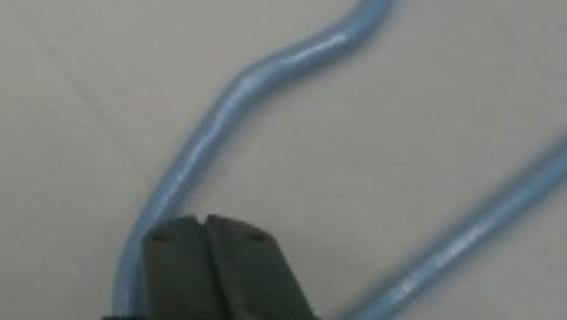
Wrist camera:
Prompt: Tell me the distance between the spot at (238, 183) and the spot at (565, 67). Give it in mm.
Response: 50 millimeters.

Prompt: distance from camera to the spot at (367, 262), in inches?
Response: 4.4 inches.

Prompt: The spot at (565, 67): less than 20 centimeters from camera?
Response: Yes.

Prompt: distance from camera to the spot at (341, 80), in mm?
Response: 119 millimeters.

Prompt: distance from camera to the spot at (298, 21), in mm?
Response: 122 millimeters.

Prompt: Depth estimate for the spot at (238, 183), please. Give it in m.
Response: 0.115 meters.

